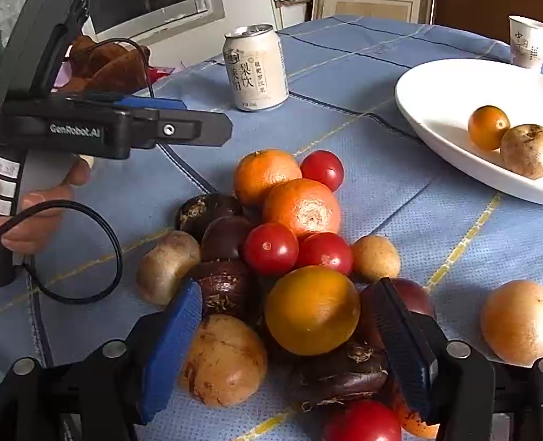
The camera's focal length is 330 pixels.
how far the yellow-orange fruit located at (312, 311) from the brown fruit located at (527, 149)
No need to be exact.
194 mm

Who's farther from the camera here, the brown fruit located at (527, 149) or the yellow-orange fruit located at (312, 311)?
the brown fruit

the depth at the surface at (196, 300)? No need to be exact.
112 mm

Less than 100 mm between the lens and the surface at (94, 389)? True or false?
true

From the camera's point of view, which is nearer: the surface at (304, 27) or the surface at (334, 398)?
the surface at (334, 398)

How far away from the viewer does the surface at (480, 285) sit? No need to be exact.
162 mm

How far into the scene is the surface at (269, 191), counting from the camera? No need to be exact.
210 mm

